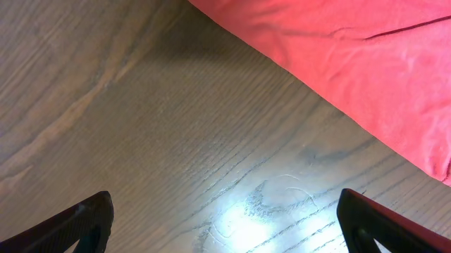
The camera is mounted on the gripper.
Q1. How far should the end effector advance along its axis to be level with the red garment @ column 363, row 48, in cm?
A1. 15.1 cm.

Q2. left/right + up/down from the gripper axis to the red garment
Give it in cm.
A2. 13.0 cm to the right, then 4.9 cm up.

